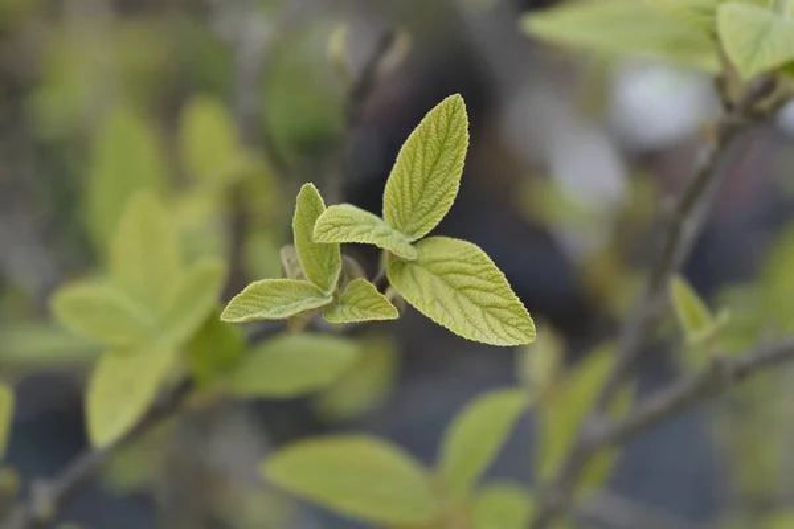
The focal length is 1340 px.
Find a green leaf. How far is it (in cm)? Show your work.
Position in the image: (356, 479)
Endpoints: (269, 458), (434, 499)
Apparent span = sqrt((434 - 269)^2 + (499 - 458)^2) = 170 px
True span: about 5.2 cm
Distance from the camera = focal length * true span / apparent span = 1340 * 5.2 / 170 = 41.0 cm
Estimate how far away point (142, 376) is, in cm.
37.0
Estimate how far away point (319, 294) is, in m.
0.30
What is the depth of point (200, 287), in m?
0.37
